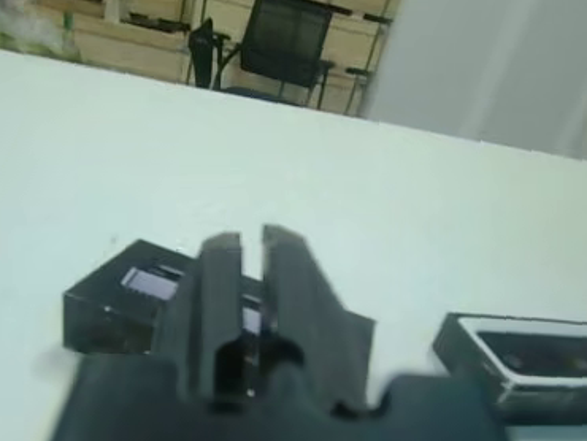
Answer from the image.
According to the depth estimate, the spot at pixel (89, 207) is 0.28 m from the camera.
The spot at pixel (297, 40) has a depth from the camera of 2.49 m.
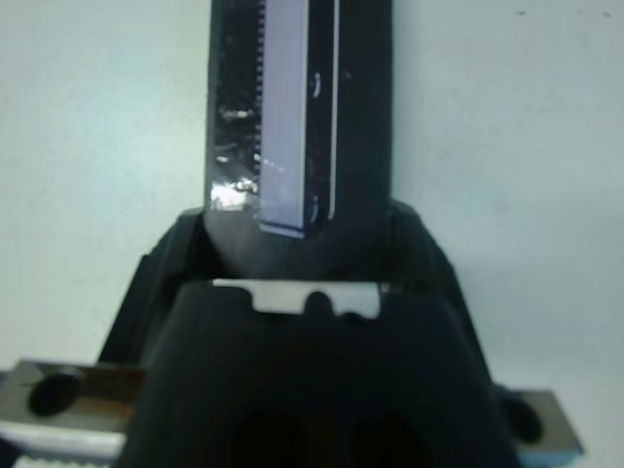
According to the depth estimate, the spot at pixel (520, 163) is 0.13 m from the camera.
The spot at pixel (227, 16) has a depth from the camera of 0.10 m.
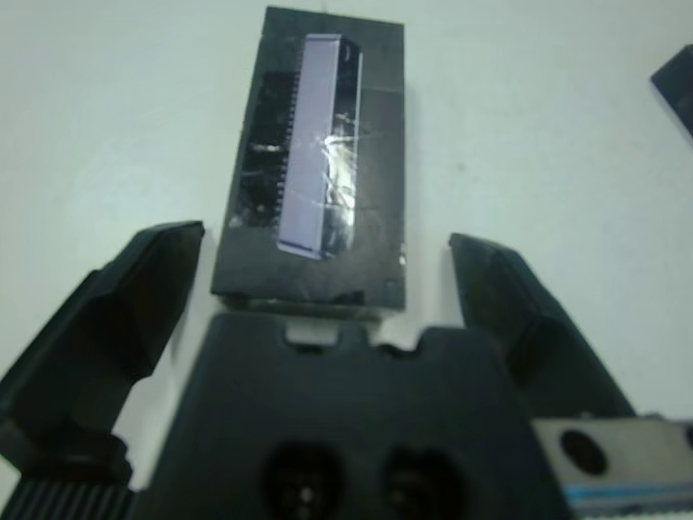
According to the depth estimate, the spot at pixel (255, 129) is 0.10 m from the camera.
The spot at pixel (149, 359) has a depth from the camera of 0.08 m.
